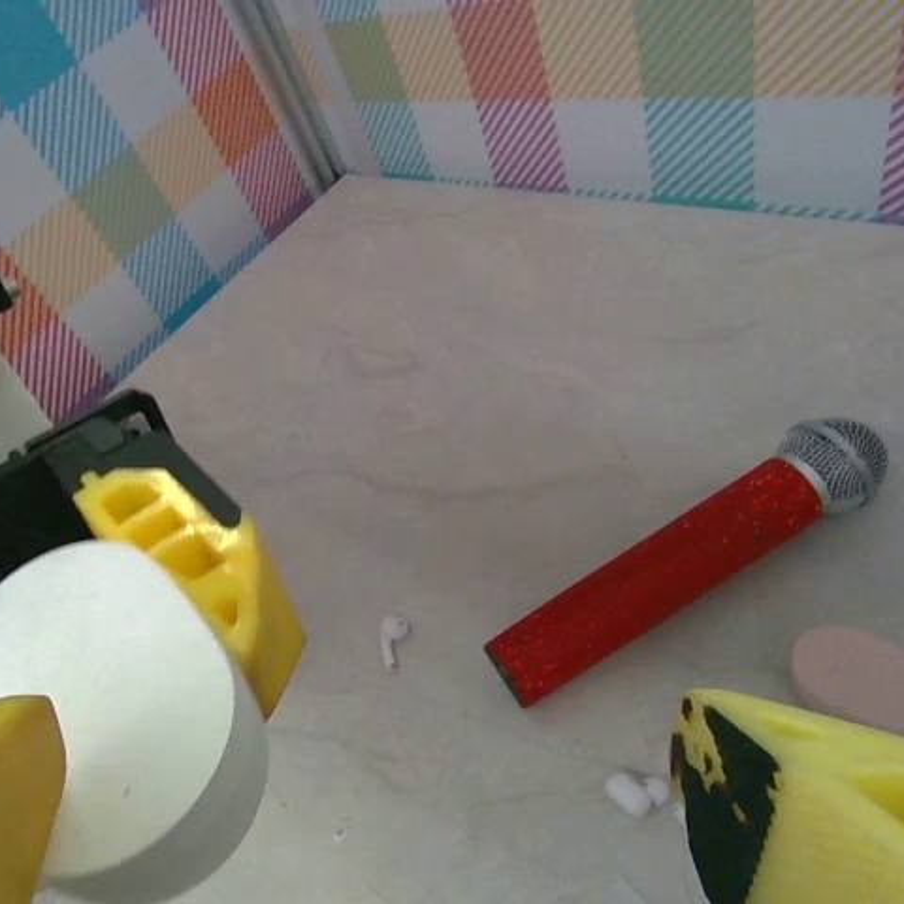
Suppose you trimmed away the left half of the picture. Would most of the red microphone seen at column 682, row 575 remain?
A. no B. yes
B.
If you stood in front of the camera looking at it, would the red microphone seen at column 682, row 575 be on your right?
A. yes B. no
B.
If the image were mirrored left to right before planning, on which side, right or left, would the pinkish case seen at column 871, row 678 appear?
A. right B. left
B.
